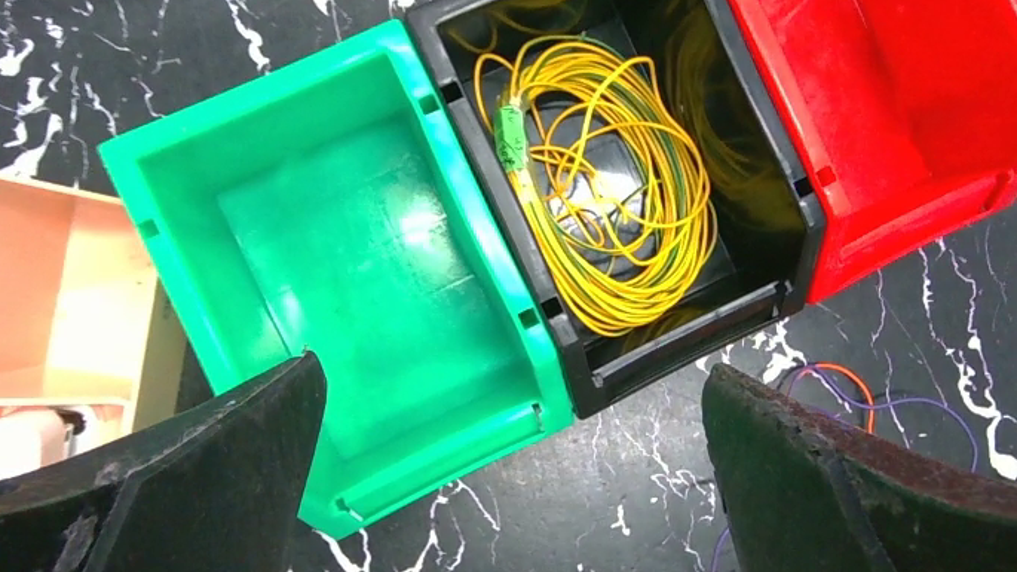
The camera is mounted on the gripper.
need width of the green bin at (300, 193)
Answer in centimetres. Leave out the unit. 11.9
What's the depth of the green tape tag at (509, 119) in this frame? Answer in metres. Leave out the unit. 0.270
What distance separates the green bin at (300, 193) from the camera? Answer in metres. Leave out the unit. 0.309
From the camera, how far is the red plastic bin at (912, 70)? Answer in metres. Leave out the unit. 0.314
